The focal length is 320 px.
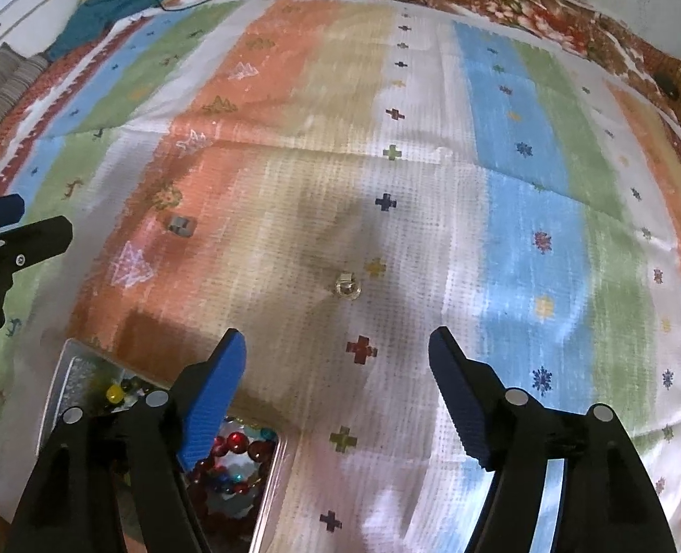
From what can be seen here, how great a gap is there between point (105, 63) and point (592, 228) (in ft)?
2.486

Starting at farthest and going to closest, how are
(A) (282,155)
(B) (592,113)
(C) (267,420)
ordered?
1. (B) (592,113)
2. (A) (282,155)
3. (C) (267,420)

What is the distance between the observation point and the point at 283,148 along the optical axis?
0.874 ft

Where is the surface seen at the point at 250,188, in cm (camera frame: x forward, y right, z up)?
(25.0, -7.4, 7.1)

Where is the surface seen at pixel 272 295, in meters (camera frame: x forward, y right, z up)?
(0.217, -0.046, -0.013)

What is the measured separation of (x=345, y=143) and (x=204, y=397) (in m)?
0.245

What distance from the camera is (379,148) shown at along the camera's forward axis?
10.42 inches

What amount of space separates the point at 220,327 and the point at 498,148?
0.297 m

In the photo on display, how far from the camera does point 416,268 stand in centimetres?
22.4

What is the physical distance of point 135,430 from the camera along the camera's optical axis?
0.200 ft

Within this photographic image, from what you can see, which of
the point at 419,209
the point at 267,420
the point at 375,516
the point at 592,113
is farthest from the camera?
the point at 592,113

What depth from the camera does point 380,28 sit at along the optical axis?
14.40 inches

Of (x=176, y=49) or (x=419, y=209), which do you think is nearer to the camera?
(x=419, y=209)

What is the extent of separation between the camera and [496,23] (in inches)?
16.45

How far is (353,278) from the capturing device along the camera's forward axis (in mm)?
221

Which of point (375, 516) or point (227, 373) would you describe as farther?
point (375, 516)

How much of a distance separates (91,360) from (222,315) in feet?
0.326

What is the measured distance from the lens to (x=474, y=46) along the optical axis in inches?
14.34

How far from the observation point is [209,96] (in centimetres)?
29.9

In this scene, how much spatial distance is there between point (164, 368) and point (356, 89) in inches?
12.53

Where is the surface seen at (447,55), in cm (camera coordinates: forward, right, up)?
(34.3, 14.7, 29.8)

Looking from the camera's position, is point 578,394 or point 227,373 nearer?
point 227,373

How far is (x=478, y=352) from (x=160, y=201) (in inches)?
11.02
